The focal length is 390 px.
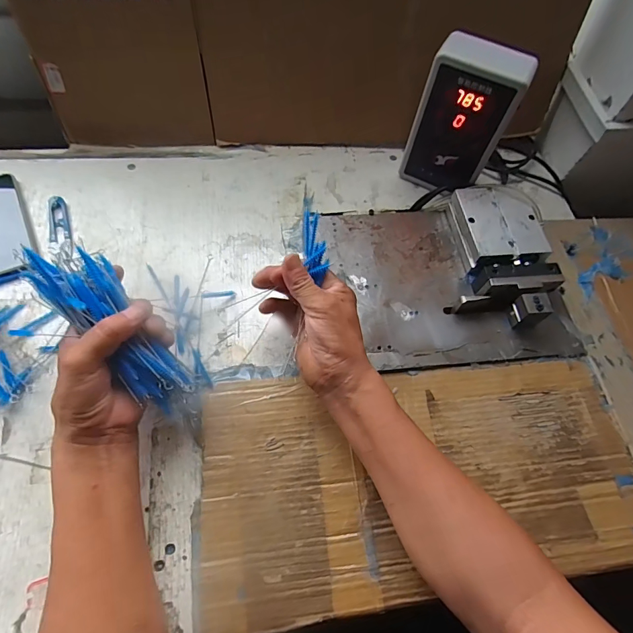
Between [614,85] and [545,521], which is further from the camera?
[614,85]

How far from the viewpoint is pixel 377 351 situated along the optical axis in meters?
0.45

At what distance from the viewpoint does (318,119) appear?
2.066 ft

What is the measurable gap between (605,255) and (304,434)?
49.1 cm

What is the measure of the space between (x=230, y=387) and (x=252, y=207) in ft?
0.86

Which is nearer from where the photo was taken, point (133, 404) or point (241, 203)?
point (133, 404)

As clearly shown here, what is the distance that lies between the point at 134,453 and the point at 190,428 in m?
0.06

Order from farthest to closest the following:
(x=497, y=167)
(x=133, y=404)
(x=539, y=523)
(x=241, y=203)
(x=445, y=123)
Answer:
(x=497, y=167) > (x=241, y=203) > (x=445, y=123) > (x=539, y=523) > (x=133, y=404)

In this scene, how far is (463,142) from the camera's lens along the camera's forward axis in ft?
1.64

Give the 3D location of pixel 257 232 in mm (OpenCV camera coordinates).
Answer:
(-81, -115, 525)

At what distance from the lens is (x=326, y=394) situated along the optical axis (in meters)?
0.37

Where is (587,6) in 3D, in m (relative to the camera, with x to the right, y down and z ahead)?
(0.364, -0.416, 0.519)

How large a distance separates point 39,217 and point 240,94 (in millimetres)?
329

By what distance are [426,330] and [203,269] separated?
0.943 ft

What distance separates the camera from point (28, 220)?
50.5 cm

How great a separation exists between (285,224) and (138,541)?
0.40m

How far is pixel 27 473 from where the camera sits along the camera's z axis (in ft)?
1.22

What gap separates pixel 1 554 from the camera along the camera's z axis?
0.34m

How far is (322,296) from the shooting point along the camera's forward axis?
13.97 inches

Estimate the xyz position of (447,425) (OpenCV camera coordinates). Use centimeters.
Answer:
(14.2, 11.8, 41.8)

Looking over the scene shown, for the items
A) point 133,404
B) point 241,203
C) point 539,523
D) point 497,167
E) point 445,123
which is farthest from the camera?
point 497,167

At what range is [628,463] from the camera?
416 mm

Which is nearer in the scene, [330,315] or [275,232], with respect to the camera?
[330,315]
